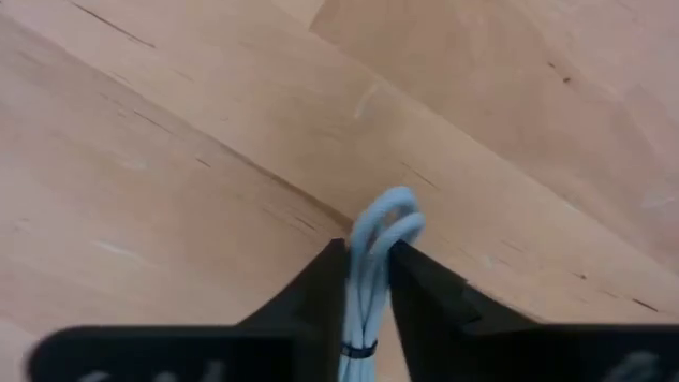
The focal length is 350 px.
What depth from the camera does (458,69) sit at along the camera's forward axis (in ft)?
0.409

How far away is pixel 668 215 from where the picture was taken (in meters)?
0.139

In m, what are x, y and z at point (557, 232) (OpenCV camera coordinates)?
(0.086, 0.016, 0.136)

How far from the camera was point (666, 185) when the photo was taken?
0.451 feet

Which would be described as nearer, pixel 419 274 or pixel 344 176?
pixel 419 274

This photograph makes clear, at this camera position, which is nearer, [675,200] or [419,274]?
[419,274]

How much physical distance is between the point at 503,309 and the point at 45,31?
0.506 feet

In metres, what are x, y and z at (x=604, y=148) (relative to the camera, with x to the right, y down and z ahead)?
(0.102, -0.016, 0.133)

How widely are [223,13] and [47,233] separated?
0.098 m

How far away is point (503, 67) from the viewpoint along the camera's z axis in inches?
4.96

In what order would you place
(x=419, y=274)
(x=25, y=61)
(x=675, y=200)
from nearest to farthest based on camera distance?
(x=419, y=274), (x=25, y=61), (x=675, y=200)

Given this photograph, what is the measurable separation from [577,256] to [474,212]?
4.8 centimetres

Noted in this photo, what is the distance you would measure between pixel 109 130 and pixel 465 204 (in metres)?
0.129

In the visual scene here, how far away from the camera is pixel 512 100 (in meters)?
0.128

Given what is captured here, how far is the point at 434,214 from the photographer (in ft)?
0.430

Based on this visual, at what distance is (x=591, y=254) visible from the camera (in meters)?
0.139

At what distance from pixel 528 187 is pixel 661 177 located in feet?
0.181

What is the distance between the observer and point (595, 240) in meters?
0.138

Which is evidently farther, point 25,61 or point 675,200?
point 675,200

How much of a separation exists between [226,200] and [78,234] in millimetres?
53

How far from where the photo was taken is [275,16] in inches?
4.63

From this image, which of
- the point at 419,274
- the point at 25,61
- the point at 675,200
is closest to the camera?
the point at 419,274

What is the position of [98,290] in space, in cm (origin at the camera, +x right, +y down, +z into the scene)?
(-8.8, 3.6, 12.5)
